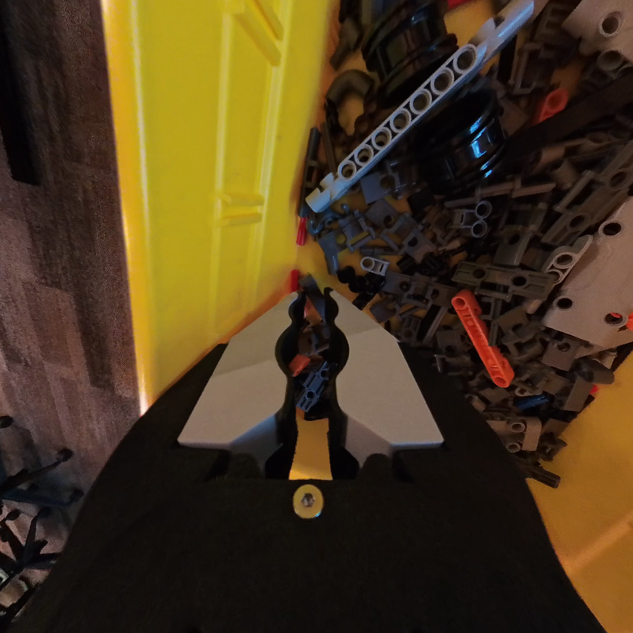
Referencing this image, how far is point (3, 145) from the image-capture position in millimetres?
927

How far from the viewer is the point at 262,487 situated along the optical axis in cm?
5.2

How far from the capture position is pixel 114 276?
105.4 centimetres

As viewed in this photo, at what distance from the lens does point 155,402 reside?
0.07 metres

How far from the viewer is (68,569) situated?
45mm

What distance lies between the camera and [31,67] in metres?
0.82

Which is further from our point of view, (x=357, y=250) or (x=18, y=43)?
(x=18, y=43)

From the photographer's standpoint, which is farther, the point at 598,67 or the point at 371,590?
the point at 598,67

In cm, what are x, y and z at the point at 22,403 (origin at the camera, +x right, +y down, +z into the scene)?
(-165.0, 48.5, 149.0)

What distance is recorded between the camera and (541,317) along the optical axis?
0.13 metres

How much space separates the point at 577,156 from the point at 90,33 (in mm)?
1236

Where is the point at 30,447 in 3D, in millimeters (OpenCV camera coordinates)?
(-1778, 813, 1651)

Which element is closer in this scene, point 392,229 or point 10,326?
point 392,229

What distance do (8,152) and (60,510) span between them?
89.85 inches

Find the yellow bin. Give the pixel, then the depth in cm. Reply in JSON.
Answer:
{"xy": [205, 171], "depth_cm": 6.8}

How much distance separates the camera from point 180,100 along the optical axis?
5.6 centimetres

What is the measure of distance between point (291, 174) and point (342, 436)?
0.10m

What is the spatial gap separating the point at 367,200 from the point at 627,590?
8.30 inches
